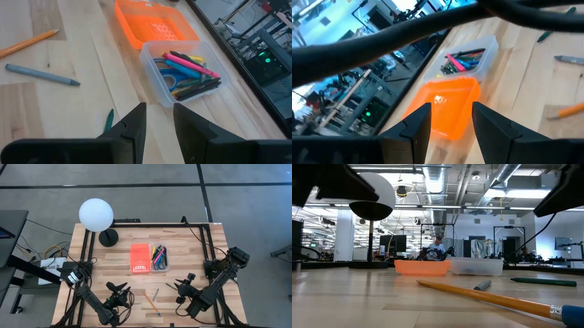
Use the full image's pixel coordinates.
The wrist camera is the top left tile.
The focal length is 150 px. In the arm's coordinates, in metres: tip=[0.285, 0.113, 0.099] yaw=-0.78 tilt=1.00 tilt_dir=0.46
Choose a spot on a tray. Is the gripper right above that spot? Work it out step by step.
Tray: pixel (150, 57)
Spot straight below the gripper: (113, 139)
Gap right in the image ~ 0.040 m
Gap up in the image ~ 0.138 m
Image right, in the arm's axes = (cos(yaw), sin(yaw)) = (cos(-0.78), sin(-0.78)) = (0.711, -0.703)
Image up, in the arm's axes = (-sin(yaw), cos(yaw)) = (0.703, 0.711)
Move = gap right * image right + gap up * image up = 0.040 * (0.711, -0.703) + 0.138 * (0.703, 0.711) = (0.125, 0.070) m
Goal = tip + move = (0.285, 0.113) + (0.125, 0.070) = (0.410, 0.183) m
Distance to move = sqrt(0.125**2 + 0.070**2) = 0.143 m
Lined up (within 0.02 m)? 0.143 >= 0.02, so no
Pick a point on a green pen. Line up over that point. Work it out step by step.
Green pen: pixel (109, 121)
Spot straight below the gripper: (113, 139)
Gap right in the image ~ -0.010 m
Gap up in the image ~ 0.024 m
Image right, in the arm's axes = (cos(yaw), sin(yaw)) = (cos(-0.78), sin(-0.78)) = (0.711, -0.703)
Image up, in the arm's axes = (-sin(yaw), cos(yaw)) = (0.703, 0.711)
Move = gap right * image right + gap up * image up = -0.010 * (0.711, -0.703) + 0.024 * (0.703, 0.711) = (0.010, 0.024) m
Goal = tip + move = (0.285, 0.113) + (0.010, 0.024) = (0.295, 0.137) m
Distance to move = sqrt(0.010**2 + 0.024**2) = 0.026 m
Lined up before the move (within 0.02 m)? 0.026 >= 0.02, so no
